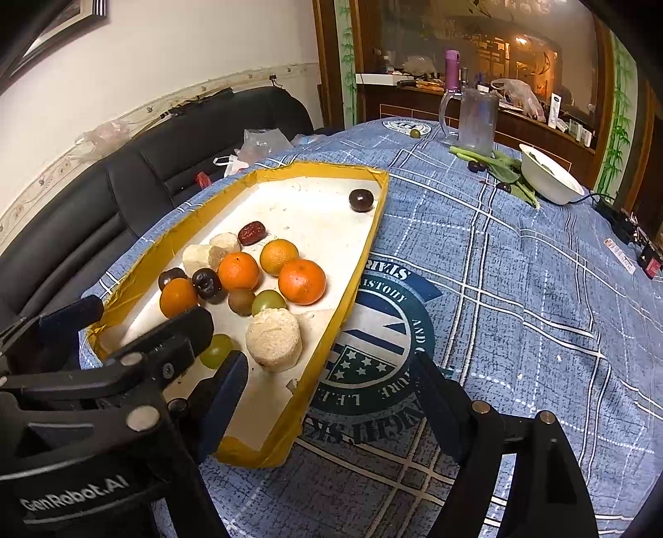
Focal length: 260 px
[request] Find the yellow-rimmed white tray and give the pixel.
[reply] x=356, y=272
[request] From where this photo was taken, how far away is point x=129, y=186? Give it in inches.
[reply] 25.9 inches or so.
